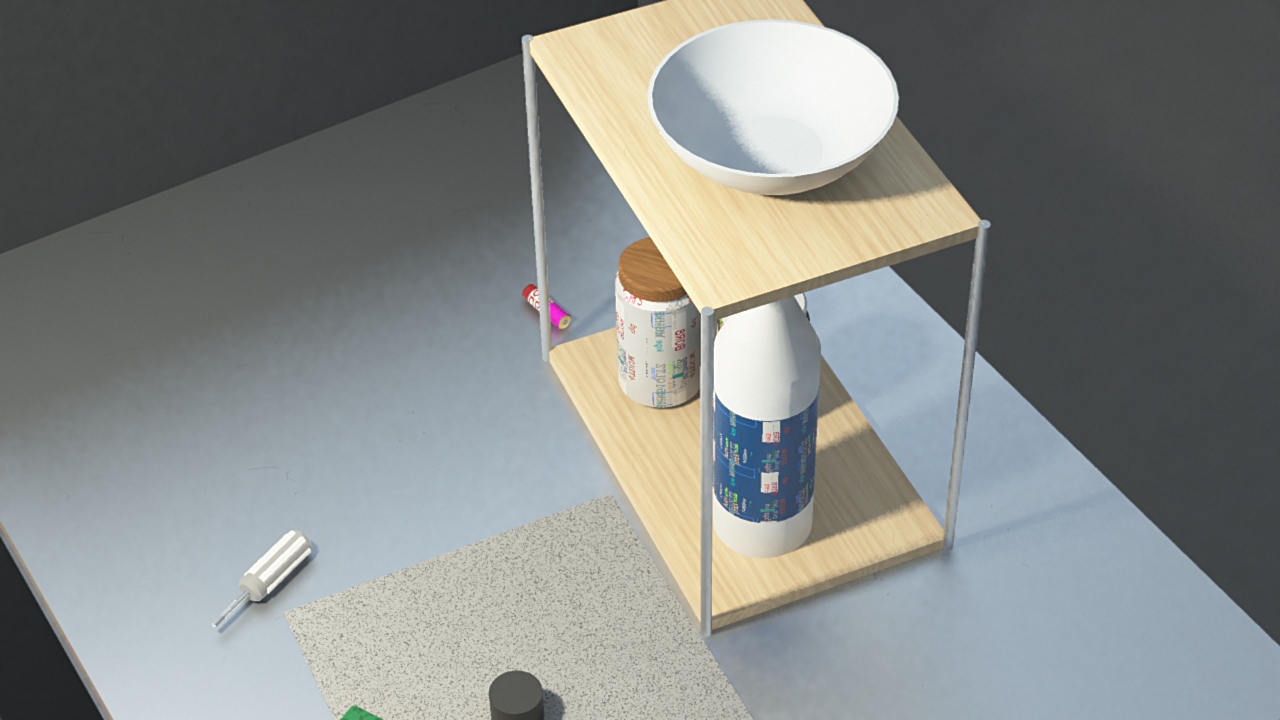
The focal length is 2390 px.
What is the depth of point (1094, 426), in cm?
320.3
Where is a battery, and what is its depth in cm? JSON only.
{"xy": [555, 309], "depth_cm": 199.6}
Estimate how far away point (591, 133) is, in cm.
166.6
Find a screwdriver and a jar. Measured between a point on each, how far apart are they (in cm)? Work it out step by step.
Screwdriver: at (270, 569), depth ≈ 179.1 cm
Jar: at (655, 329), depth ≈ 184.9 cm
Gap across the image ≈ 34.0 cm
Depth gap = 184.9 - 179.1 = 5.8 cm
Straight-line distance = sqrt(gap across the image^2 + depth gap^2) = sqrt(34.0^2 + 5.8^2) = 34.5 cm
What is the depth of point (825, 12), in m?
3.862
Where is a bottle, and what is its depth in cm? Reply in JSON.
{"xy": [765, 429], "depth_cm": 170.5}
